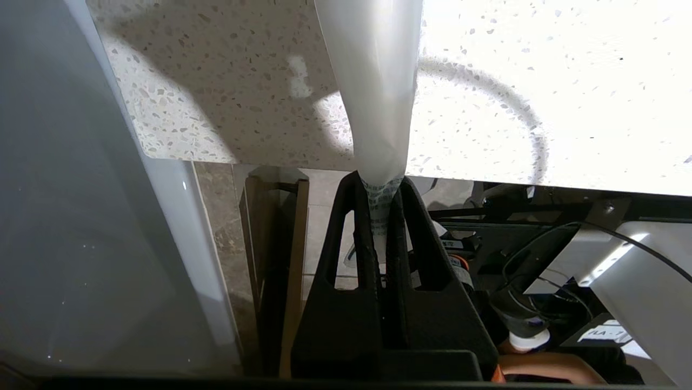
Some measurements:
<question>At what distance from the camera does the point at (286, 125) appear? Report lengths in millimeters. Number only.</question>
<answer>217</answer>
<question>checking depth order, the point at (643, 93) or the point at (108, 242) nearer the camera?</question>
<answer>point at (643, 93)</answer>
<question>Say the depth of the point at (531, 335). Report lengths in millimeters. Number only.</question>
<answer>1070</answer>
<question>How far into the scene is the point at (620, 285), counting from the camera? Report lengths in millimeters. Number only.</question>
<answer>464</answer>
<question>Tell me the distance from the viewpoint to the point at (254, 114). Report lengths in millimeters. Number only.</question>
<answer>211</answer>
